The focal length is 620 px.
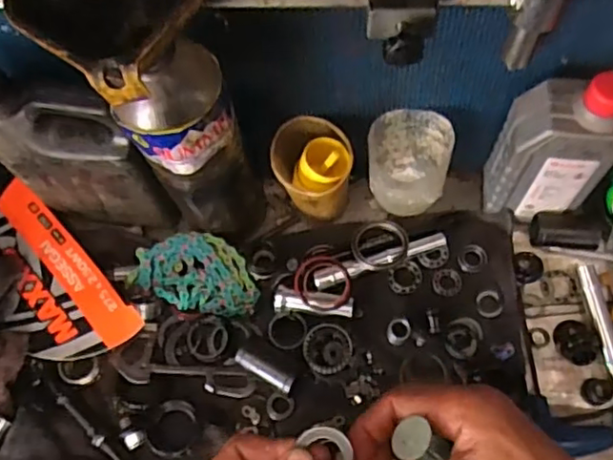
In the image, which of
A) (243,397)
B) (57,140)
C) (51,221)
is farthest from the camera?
(51,221)

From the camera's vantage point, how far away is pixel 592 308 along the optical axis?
1.759 feet

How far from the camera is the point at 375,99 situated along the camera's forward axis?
1.704 ft

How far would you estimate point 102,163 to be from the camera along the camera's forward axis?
0.492 meters

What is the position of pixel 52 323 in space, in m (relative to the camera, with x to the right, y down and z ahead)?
(-0.224, 0.082, 0.553)

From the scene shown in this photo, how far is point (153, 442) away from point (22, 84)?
29.9cm

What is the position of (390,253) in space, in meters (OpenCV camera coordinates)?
(0.076, 0.021, 0.561)

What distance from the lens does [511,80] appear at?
19.92 inches

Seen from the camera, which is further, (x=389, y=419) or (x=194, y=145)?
(x=194, y=145)

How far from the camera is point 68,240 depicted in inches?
22.84

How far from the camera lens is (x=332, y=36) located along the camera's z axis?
0.476 meters

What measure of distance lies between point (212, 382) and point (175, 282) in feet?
0.315

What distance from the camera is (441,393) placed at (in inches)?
12.39

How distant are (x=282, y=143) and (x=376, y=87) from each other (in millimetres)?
101

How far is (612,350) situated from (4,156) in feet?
1.723

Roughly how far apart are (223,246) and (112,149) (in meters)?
0.136

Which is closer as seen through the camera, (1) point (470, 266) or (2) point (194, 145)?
(2) point (194, 145)

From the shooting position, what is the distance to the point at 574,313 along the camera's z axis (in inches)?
21.86

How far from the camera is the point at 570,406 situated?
51.7 centimetres

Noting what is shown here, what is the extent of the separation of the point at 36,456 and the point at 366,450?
31.5 centimetres

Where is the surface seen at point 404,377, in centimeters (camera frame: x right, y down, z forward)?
(8.5, 12.8, 53.5)

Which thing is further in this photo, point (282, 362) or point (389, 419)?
point (282, 362)

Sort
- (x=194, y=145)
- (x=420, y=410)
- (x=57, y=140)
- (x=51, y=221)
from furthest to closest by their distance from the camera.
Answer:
(x=51, y=221) → (x=57, y=140) → (x=194, y=145) → (x=420, y=410)
